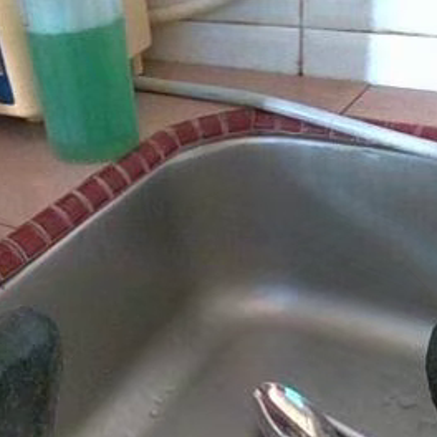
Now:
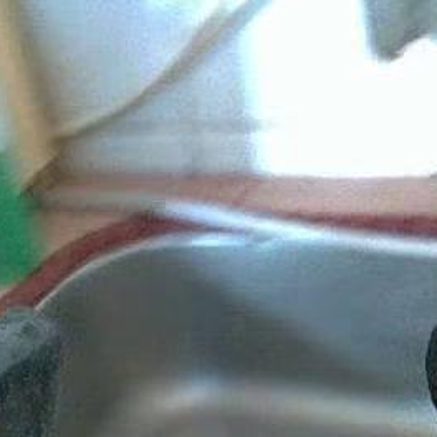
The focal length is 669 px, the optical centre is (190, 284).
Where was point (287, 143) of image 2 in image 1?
[406, 50]
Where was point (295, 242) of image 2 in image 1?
[405, 155]
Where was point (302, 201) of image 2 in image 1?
[415, 113]
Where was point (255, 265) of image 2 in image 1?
[358, 174]
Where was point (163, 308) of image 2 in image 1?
[251, 209]
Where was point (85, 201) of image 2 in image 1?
[183, 88]
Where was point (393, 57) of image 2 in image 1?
out of view
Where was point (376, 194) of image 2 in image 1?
out of view
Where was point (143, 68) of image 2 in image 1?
out of view
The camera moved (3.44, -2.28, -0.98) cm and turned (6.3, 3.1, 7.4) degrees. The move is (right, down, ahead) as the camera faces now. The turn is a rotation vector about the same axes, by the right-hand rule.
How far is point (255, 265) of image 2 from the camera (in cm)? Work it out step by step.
Same point in image 1: (358, 174)
Lens distortion: small
Without the rotation = (358, 174) rotated by (-6.3, -3.1, -7.4) degrees = (308, 231)
Disparity in x = 308 - 255 = 53 px
Pixels from centre = 308 - 190 = 118 px
Depth = (focal length · move right - pixels from centre · move ahead) / disparity = (669 · 3.44 - 118 · (-0.98)) / 53 = (2301.36 - (-115.64)) / 53 = 2417 / 53 = 45.6 cm
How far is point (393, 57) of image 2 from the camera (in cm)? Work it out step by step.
Same point in image 1: out of view, so can't triangulate
Depth by eye ≈ 37.1 cm
